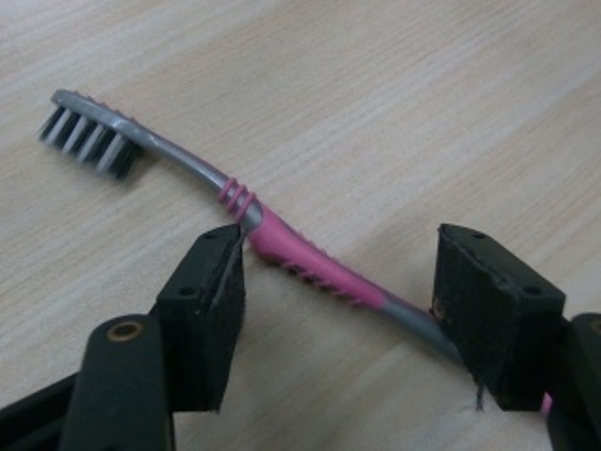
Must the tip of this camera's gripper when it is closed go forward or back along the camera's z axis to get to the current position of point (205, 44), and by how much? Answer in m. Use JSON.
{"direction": "forward", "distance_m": 0.018}

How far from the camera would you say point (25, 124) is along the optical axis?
0.120 metres

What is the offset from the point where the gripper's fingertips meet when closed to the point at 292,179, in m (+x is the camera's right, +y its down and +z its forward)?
(-0.014, -0.021, 0.007)

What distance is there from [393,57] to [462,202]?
0.053m

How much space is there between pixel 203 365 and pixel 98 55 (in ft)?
0.358

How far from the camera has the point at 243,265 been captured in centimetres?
10.7

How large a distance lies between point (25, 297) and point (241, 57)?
93mm

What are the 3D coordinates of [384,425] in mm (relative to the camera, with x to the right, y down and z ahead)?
(21, 51, 102)

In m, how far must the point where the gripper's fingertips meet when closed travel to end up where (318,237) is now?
0.008

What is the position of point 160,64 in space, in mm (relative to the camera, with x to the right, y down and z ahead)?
(-44, -51, 129)

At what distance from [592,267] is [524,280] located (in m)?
0.069

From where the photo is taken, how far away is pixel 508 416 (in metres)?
0.104

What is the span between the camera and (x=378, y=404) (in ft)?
0.340

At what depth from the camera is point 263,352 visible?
10.6 centimetres

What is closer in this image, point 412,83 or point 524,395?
point 524,395

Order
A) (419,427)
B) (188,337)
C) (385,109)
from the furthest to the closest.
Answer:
(385,109)
(419,427)
(188,337)

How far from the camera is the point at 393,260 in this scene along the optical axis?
115 millimetres

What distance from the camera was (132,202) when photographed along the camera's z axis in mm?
115

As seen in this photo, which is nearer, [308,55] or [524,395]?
[524,395]

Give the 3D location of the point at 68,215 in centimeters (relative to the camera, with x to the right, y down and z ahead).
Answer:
(-6.4, -0.3, 11.3)

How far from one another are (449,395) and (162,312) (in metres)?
0.079

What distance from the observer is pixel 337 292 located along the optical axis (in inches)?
4.19

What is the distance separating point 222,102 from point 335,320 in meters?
0.073

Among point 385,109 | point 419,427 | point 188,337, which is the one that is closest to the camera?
point 188,337

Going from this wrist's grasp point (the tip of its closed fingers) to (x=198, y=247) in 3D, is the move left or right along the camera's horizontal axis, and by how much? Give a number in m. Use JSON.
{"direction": "left", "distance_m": 0.032}

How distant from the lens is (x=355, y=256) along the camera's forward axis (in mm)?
114

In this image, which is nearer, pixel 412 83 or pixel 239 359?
pixel 239 359
